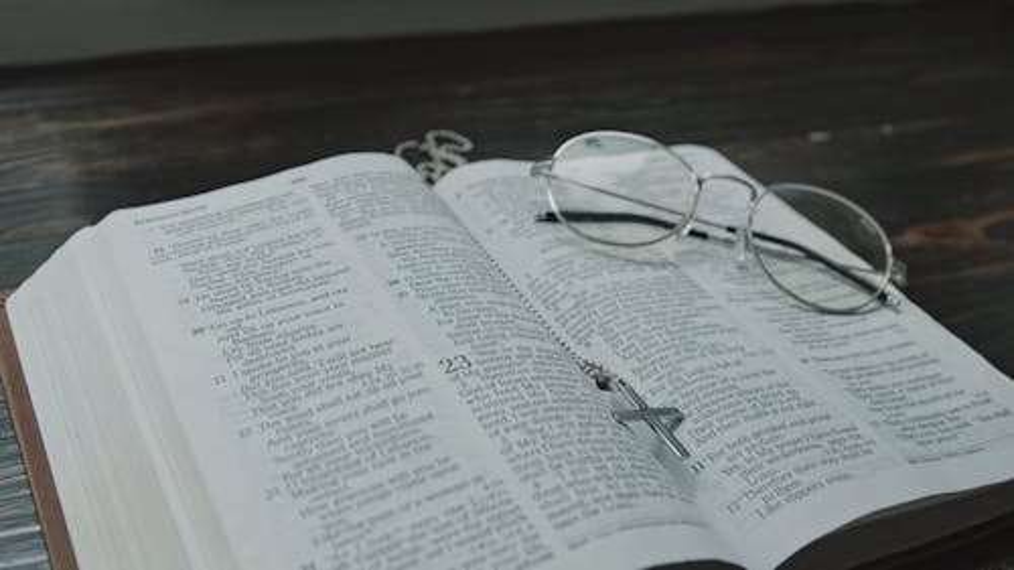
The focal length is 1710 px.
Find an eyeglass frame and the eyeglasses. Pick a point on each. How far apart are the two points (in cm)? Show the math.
Eyeglass frame: at (741, 232), depth ≈ 58.0 cm
Eyeglasses: at (670, 207), depth ≈ 59.6 cm
Difference in the image plane ≈ 2.4 cm
Depth difference = 59.6 - 58.0 = 1.6 cm
Straight-line distance = √(difference in the image plane² + depth difference²) = √(2.4² + 1.6²) = 2.9 cm
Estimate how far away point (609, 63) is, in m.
0.731
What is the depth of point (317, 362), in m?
0.478
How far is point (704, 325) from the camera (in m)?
0.532
